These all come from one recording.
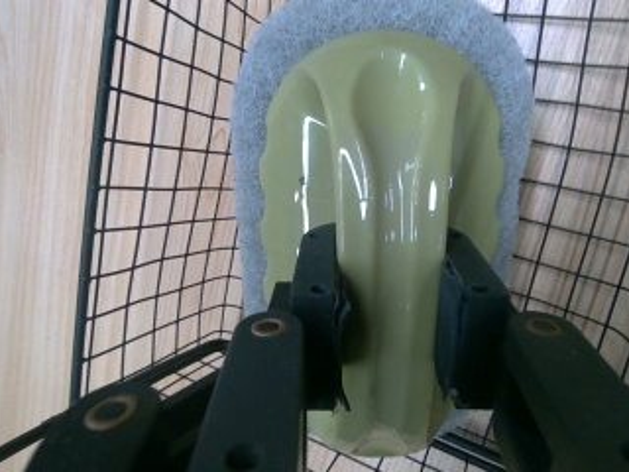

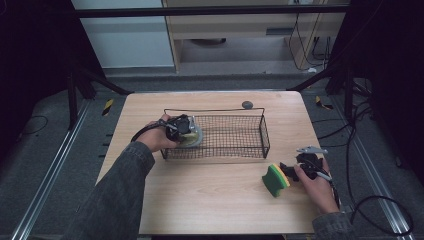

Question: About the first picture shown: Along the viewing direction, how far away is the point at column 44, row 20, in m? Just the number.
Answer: 0.243

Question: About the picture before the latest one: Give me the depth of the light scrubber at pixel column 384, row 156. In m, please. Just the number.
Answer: 0.082

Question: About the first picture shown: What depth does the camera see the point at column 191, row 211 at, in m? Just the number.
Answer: 0.203

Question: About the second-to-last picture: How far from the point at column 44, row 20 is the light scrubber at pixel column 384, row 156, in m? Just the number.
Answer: 0.252

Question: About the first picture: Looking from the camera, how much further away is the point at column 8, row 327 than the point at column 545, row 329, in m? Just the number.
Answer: 0.219

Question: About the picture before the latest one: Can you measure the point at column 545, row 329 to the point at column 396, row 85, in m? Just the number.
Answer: 0.052

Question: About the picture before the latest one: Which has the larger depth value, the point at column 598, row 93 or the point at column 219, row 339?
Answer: point at column 219, row 339

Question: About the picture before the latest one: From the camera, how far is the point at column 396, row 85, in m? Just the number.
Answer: 0.082

